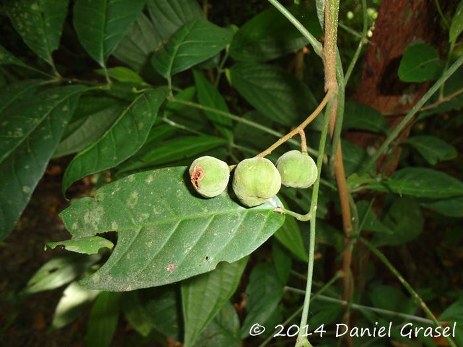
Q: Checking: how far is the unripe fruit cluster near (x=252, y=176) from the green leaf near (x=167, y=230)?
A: That's roughly 5.9 centimetres.
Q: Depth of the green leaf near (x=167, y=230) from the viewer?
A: 20.8 centimetres.
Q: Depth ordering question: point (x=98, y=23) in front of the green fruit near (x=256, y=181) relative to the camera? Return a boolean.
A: False
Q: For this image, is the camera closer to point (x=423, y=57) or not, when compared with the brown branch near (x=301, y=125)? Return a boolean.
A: False
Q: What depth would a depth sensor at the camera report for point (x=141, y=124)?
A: Approximately 24.6 centimetres.
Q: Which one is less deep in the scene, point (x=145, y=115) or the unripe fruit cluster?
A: The unripe fruit cluster is the nearer one.
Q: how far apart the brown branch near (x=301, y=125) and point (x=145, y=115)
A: It's about 10.5 centimetres.
